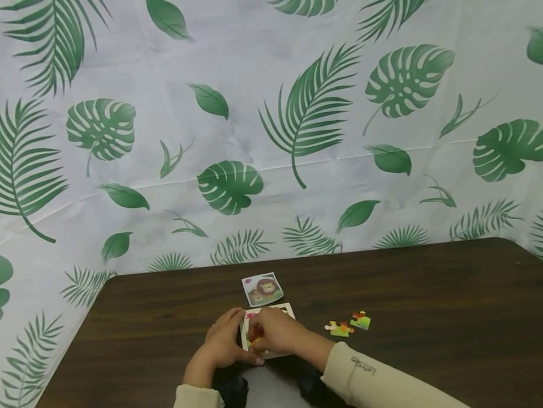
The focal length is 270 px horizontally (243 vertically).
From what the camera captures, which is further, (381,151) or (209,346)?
(381,151)

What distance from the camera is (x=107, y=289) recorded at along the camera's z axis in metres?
0.632

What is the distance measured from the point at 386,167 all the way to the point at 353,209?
0.125m

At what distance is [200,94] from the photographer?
502 mm

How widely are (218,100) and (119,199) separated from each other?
1.090 ft

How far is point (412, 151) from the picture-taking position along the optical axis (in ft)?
2.061

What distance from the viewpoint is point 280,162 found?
1.964 ft

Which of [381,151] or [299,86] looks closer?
[299,86]

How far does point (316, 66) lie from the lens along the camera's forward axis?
1.678ft

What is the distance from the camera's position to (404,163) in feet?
2.097

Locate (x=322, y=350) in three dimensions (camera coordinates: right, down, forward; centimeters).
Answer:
(7.0, 22.6, 39.0)

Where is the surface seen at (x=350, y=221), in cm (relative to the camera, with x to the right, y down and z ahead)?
(18.9, 4.6, 68.9)

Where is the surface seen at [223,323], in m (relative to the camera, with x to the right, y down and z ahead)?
(-0.090, 0.246, 0.495)

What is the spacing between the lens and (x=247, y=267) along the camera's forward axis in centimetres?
70.4

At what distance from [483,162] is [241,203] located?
0.541 m

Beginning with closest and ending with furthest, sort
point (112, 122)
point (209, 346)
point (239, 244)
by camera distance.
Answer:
point (209, 346) → point (112, 122) → point (239, 244)

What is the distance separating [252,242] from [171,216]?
0.215m

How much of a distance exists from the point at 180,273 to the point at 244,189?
1.003 ft

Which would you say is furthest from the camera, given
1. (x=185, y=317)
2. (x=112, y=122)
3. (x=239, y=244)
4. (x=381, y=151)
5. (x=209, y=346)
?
(x=239, y=244)

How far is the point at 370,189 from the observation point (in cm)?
66.2

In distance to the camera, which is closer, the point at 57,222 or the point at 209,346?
the point at 209,346

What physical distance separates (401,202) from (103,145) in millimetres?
684

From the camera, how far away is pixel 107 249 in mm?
627
